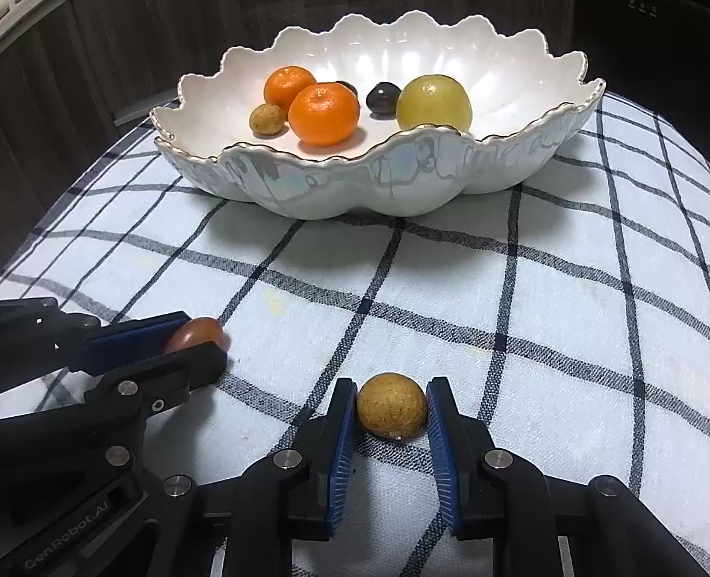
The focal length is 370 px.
The point at (154,23) or the point at (336,553): which one is nearer the camera?
A. the point at (336,553)
B. the point at (154,23)
Answer:
A
If I drew a straight line from the point at (336,553) to the point at (154,23), how long would it be?
A. 39 cm
B. 83 cm
Answer:
B
Less than 9 cm between the lens and the point at (342,235)?
A. No
B. Yes
Answer:
A
If you measured straight from the point at (261,465) to the point at (129,361) with a ruler, what would you get?
A. 9 cm
B. 5 cm
Answer:
A
Given the point at (129,361) and the point at (286,60), return the one farther from the camera.
A. the point at (286,60)
B. the point at (129,361)
Answer:
A
From the camera, how far is the point at (406,176)?
A. 28 cm
B. 61 cm
C. 13 cm
Answer:
C
So how far away from us is the point at (261,465) in this picture?
A. 17 cm
B. 35 cm
C. 4 cm
D. 8 cm
Answer:
D
